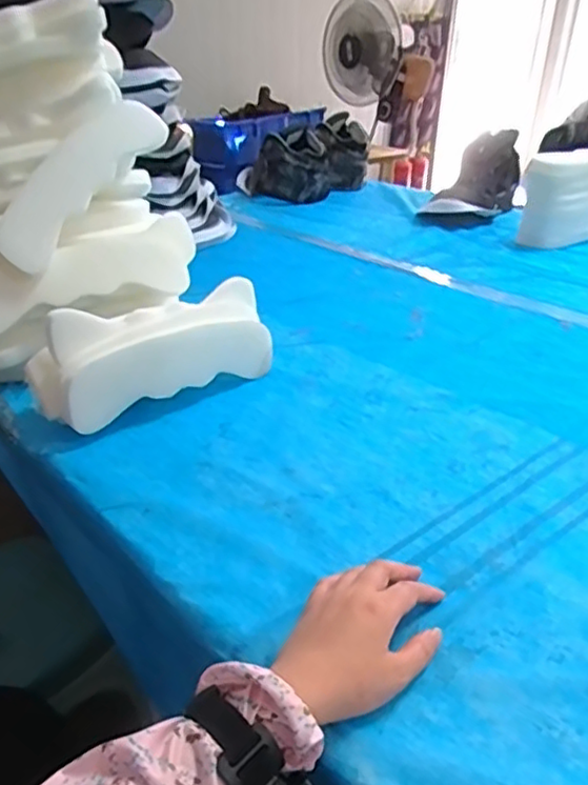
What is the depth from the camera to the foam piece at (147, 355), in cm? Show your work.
Edges: (25, 379), (256, 302)
Real span parallel to the image plane ≈ 27.9 cm
Span in the image = √((256 - 25)² + (379 - 302)²) = 243 px
Focal length ≈ 660 px
Depth = focal length × real span / span in the image = 660 × 27.9 / 243 = 75.8 cm
